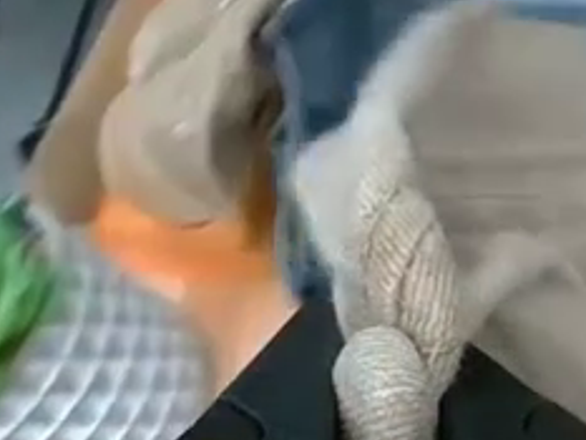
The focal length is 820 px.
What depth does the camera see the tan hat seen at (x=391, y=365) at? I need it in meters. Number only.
0.079
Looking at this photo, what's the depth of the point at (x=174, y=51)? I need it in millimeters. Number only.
451
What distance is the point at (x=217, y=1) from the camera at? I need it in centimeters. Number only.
45.8
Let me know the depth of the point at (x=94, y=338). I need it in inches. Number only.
14.7
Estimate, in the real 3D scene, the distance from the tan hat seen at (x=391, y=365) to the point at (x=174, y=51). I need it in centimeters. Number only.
39.5
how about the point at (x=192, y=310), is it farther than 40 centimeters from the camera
yes
